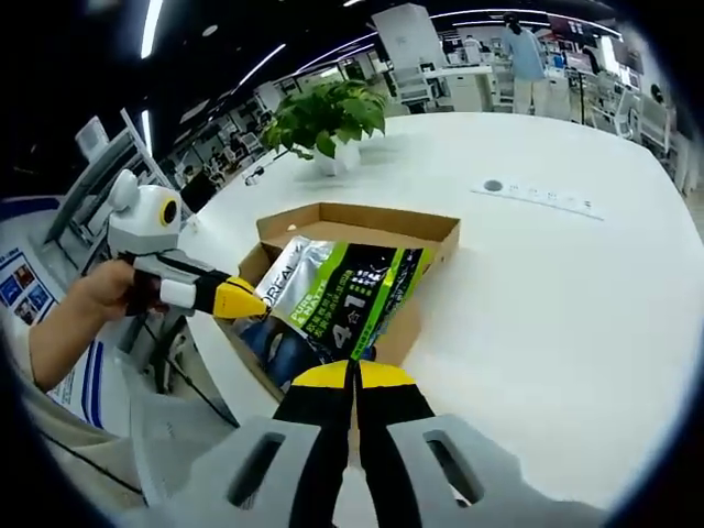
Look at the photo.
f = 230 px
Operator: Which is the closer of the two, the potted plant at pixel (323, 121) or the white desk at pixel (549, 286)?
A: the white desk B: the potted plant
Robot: A
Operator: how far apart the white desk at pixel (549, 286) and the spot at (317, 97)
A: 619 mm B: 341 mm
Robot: A
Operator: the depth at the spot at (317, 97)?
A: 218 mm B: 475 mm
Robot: B
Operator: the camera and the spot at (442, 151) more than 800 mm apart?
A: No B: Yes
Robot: A
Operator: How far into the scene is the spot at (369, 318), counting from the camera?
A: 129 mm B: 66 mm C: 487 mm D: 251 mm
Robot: A
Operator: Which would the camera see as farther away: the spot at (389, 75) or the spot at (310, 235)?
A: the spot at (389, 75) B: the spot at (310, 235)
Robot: A
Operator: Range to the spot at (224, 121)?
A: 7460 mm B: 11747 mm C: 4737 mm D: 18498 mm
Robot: C
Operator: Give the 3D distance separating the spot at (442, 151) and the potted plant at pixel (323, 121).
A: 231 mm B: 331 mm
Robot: B
